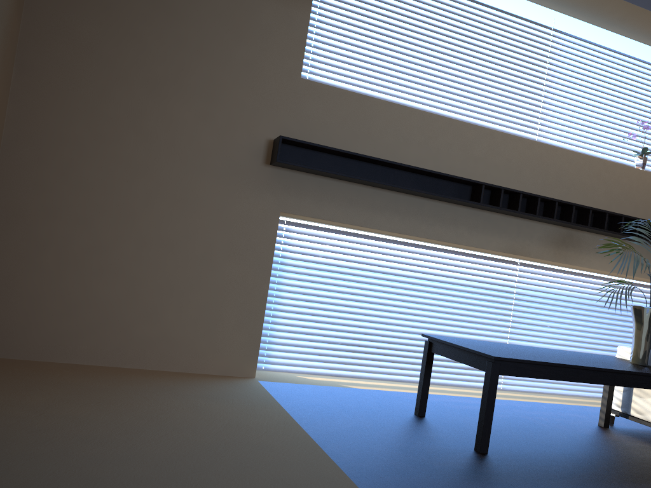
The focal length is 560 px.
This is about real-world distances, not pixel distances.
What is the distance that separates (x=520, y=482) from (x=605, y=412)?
2.22 m

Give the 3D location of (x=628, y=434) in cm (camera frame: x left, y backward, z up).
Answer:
(-251, -467, -145)

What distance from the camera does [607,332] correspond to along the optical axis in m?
6.41

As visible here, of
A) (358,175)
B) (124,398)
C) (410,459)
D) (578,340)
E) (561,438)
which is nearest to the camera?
(410,459)

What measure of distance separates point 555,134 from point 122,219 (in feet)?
14.8

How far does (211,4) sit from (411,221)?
2461 mm

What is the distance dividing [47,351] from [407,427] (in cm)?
266

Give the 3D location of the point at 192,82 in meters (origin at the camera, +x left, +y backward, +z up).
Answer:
(1.04, -4.43, 1.39)

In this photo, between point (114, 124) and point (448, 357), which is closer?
point (448, 357)

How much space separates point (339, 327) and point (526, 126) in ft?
9.56

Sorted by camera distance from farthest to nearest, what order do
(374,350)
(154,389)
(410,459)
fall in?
(374,350) > (154,389) > (410,459)

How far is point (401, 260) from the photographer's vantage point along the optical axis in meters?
5.49

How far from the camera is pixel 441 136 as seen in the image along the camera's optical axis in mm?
5191

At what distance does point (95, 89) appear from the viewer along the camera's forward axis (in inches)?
165

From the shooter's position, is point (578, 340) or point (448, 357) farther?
point (578, 340)

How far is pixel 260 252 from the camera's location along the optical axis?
15.3ft

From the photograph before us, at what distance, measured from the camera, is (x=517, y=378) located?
19.6ft

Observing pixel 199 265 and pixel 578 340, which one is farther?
pixel 578 340

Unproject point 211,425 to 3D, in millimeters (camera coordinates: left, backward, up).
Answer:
(649, -3204, -947)

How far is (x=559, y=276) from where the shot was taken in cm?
614

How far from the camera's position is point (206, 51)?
4458 millimetres

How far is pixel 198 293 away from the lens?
4.50m

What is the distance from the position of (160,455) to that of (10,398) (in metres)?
1.13
